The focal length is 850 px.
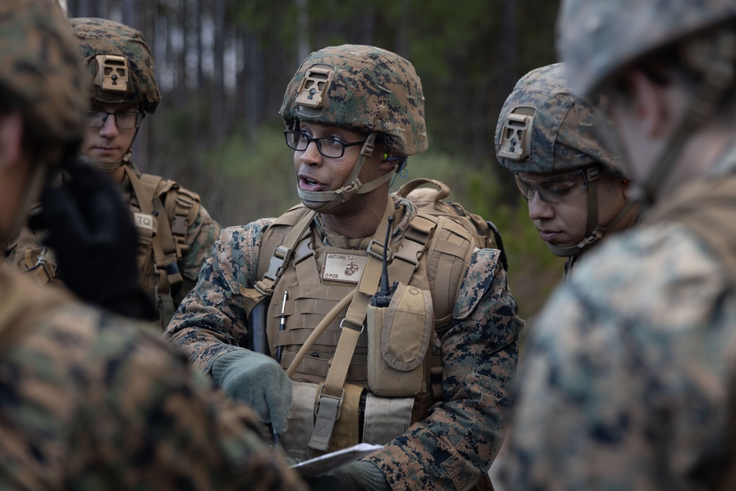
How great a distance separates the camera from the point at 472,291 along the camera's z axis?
3.74 metres

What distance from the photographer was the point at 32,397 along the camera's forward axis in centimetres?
144

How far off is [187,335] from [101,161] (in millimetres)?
1637

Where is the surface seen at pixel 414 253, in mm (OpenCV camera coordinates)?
(213, 37, 3865)

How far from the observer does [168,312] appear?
496 cm

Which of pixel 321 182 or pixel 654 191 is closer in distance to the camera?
pixel 654 191

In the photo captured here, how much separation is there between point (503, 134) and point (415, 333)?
1051 mm

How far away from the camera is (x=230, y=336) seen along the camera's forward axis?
395 cm

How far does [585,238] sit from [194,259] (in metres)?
2.44

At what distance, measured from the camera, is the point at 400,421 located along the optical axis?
11.8ft

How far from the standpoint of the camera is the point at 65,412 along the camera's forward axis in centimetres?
145

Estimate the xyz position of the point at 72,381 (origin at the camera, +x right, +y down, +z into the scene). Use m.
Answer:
(-0.51, 0.24, 1.47)

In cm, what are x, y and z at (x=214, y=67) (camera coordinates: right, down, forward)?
(-575, -667, 3175)

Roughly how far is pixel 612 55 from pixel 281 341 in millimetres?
2495

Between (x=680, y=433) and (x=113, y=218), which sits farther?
(x=113, y=218)

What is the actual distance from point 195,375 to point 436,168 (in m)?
15.6

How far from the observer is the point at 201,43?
3419 centimetres

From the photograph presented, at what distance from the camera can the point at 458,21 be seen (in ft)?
74.3

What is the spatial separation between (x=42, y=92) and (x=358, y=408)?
231 cm

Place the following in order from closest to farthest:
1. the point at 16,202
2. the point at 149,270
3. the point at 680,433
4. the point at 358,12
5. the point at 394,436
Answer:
the point at 680,433, the point at 16,202, the point at 394,436, the point at 149,270, the point at 358,12

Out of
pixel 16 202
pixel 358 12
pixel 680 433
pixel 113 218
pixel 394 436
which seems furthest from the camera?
pixel 358 12

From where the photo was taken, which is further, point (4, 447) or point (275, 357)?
point (275, 357)

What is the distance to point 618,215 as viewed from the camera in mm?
3879
